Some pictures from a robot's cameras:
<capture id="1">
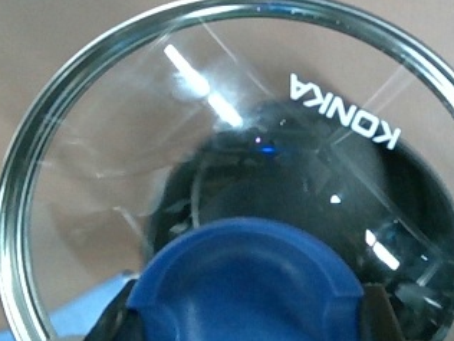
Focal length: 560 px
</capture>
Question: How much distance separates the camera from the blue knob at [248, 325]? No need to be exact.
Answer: 6 in

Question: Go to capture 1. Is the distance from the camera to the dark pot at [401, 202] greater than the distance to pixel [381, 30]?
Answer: Yes

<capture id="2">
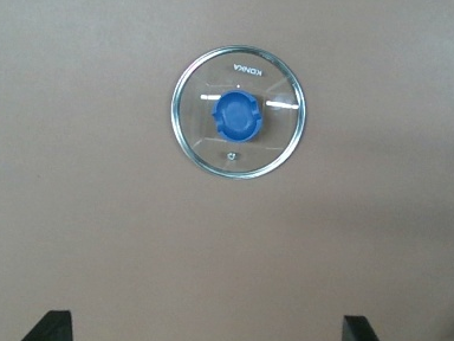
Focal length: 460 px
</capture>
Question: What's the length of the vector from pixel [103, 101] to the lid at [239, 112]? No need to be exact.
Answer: 7 in

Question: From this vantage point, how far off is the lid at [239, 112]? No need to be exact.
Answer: 21 in

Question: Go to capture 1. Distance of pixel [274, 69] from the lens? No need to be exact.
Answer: 14 in

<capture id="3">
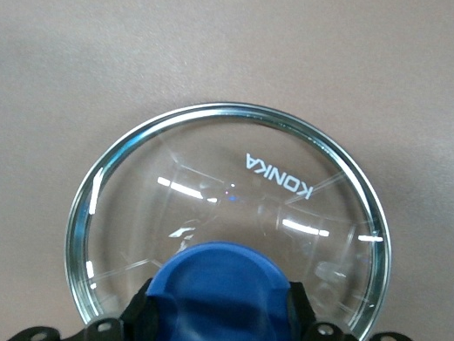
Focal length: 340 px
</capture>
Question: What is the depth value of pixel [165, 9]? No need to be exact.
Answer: 7 in

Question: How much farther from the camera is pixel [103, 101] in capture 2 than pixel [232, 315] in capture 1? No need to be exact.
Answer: 18 in

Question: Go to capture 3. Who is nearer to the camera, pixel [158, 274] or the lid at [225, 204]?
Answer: Pixel [158, 274]

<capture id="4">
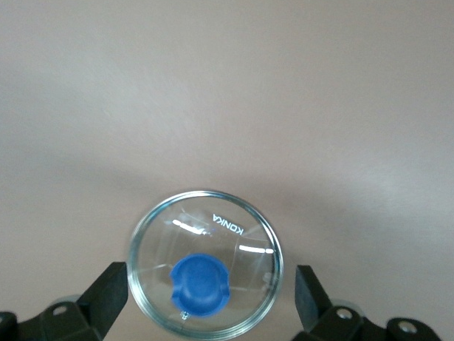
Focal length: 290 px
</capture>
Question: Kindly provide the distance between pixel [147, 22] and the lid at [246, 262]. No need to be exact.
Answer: 11 in

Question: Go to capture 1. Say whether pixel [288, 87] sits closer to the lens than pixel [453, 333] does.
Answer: No

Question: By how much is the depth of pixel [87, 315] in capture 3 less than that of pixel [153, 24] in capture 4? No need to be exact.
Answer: 5 in

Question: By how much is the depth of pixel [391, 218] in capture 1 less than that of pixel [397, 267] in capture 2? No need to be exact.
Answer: 17 in

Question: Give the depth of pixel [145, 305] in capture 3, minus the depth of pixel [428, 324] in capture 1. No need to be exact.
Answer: -3 in

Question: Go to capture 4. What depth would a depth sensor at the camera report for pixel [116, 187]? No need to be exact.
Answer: 13 in

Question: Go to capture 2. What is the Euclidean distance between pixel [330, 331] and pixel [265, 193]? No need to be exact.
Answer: 9 in

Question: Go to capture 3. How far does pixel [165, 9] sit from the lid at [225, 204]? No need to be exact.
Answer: 4 in

